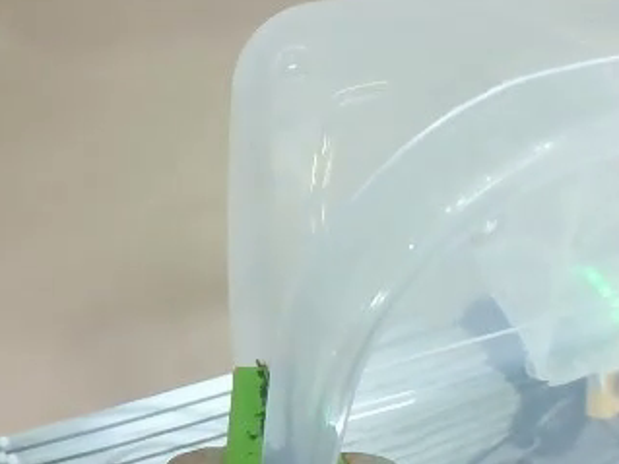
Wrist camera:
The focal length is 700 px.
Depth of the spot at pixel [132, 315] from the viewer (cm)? 39.3 cm
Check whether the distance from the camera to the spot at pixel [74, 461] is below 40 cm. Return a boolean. false
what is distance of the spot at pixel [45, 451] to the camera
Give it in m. 0.606 m
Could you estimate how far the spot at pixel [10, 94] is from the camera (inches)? 11.8 in
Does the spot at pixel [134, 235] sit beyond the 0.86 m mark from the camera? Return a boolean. false
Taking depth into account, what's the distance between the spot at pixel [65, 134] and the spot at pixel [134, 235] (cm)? 7.1 cm
